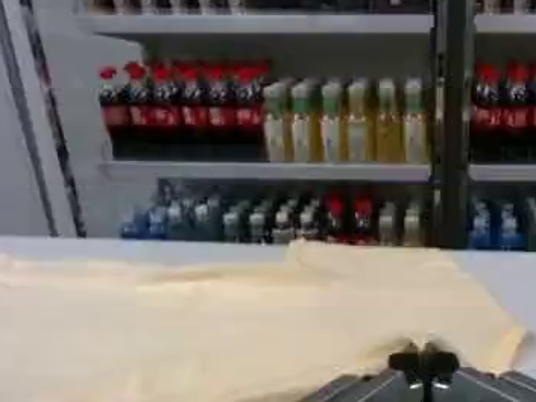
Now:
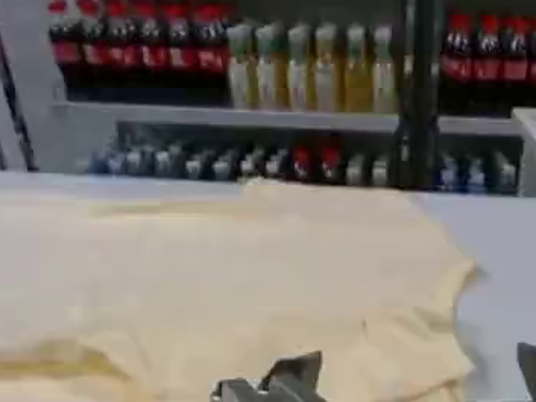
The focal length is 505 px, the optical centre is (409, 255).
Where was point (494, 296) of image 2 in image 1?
out of view
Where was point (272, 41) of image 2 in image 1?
[306, 97]
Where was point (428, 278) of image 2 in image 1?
[476, 346]
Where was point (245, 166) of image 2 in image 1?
[279, 217]
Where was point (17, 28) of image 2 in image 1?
[70, 93]
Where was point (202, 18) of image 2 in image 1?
[240, 79]
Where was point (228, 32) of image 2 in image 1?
[265, 90]
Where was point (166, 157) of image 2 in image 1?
[204, 210]
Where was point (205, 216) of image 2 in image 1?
[248, 281]
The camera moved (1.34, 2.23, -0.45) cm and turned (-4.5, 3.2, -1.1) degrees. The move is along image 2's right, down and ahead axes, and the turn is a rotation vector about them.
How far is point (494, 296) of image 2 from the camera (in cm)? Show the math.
In image 1: out of view, so can't triangulate
Estimated depth ≈ 38.6 cm
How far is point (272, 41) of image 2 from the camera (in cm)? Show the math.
In image 1: (306, 97)
Lens distortion: small
With the camera's turn undone = (306, 97) rotated by (4.5, -3.2, 1.1) degrees = (276, 47)
Disparity in y = 47 - 41 = 6 px, too small to triangulate
Estimated depth ≈ 123.3 cm
